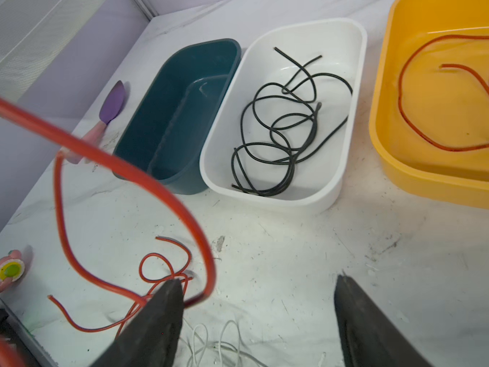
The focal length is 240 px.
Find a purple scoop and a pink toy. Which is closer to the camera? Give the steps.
Purple scoop: at (111, 107), depth ≈ 55.7 cm
Pink toy: at (8, 270), depth ≈ 38.3 cm
Comparison: 38.3 < 55.7
Answer: pink toy
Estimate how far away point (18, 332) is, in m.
0.346
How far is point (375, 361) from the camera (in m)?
0.065
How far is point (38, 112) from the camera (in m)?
0.571
